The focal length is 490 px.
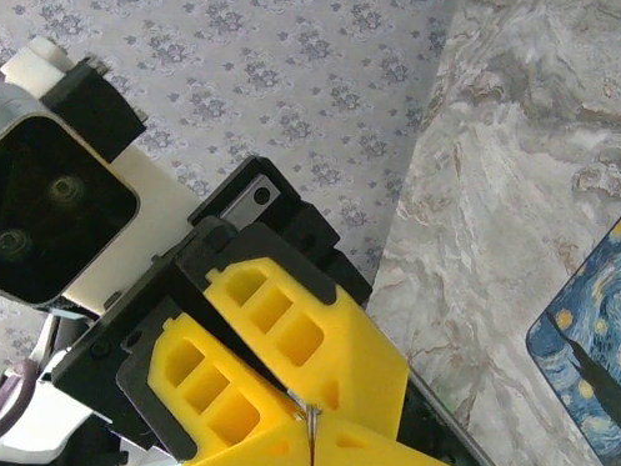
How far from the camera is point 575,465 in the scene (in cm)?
37.8

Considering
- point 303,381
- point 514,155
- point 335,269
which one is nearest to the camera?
point 303,381

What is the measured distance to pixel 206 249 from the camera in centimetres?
14.3

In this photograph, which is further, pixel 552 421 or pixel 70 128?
pixel 552 421

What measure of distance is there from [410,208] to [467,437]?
1.041ft

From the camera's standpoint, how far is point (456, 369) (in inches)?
21.14

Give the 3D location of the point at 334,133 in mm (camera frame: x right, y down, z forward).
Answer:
(36, -151, 753)

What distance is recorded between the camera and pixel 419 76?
764mm

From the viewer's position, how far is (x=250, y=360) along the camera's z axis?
0.517 feet

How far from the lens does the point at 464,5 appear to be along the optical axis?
65.2 centimetres

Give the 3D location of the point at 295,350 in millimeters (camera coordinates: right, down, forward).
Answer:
(-4, 29, 118)

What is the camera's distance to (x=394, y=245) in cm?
71.7

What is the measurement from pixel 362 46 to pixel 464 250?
35.1 cm

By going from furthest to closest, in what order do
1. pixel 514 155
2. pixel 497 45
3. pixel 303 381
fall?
pixel 497 45 → pixel 514 155 → pixel 303 381

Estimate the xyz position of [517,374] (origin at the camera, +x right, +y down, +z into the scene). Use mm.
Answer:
(195, 133, 452)

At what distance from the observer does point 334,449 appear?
0.075 metres

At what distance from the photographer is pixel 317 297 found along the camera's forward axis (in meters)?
0.120

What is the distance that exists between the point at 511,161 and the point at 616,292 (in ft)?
0.810

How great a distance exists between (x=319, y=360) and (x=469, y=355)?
45.6cm

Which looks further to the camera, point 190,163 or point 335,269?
point 190,163

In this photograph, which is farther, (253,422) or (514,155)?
(514,155)

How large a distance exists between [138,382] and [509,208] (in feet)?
1.501

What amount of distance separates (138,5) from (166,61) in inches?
2.91
